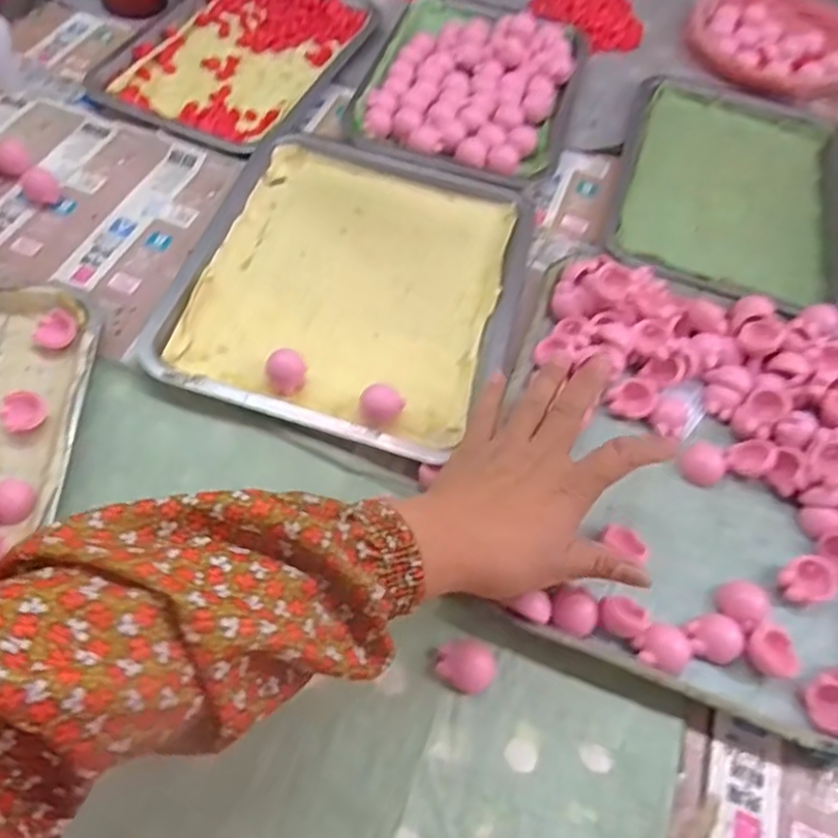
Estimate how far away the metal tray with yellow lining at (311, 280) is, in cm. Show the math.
Edge pixels: (181, 267), (504, 364)
Actual span ≈ 27.9 cm
Apparent span = sqrt((504 - 181)^2 + (364 - 267)^2) = 337 px
Focal length ≈ 700 px
Depth = focal length * actual span / apparent span = 700 * 27.9 / 337 = 58.0 cm
